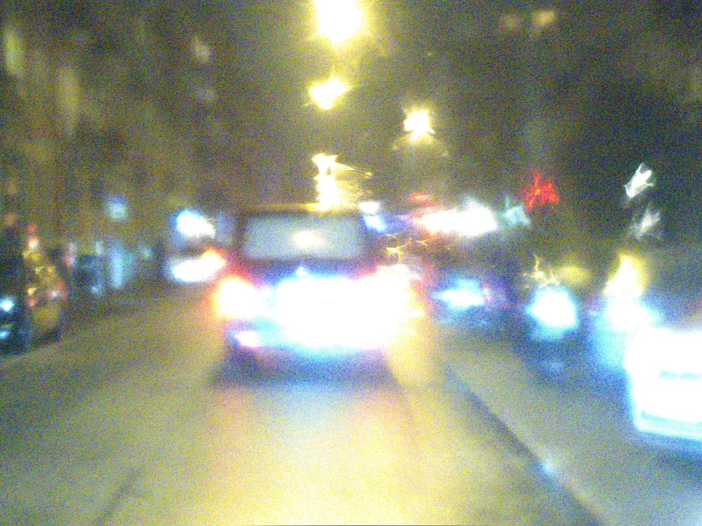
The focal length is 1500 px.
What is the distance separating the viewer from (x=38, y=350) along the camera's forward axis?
20687 millimetres

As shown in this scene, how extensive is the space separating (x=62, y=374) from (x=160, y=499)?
8939 millimetres

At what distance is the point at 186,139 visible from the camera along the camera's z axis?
7872cm

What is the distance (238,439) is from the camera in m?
11.9

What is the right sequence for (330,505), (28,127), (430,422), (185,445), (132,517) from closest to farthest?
1. (132,517)
2. (330,505)
3. (185,445)
4. (430,422)
5. (28,127)

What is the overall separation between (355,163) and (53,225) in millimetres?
37361

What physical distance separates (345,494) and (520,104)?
188 ft

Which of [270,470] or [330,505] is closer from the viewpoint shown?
[330,505]

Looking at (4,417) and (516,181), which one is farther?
(516,181)

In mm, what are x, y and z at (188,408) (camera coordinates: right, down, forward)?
(-1467, 1306, 13549)

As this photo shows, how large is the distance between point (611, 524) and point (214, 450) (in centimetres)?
384

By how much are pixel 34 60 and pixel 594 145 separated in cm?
1700

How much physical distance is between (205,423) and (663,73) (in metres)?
44.2

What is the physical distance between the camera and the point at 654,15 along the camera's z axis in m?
56.4

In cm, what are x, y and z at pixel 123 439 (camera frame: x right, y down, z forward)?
(-178, 137, 1175)

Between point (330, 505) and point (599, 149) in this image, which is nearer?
point (330, 505)

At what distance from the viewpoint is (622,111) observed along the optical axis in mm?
45543

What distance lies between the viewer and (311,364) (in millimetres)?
16826

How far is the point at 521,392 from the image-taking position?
610 inches

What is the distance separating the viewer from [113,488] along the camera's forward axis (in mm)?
9533

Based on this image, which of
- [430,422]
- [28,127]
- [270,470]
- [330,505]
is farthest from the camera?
[28,127]

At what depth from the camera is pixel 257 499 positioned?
918 cm

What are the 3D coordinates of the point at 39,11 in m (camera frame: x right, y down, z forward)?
(-8.53, -6.84, 41.15)
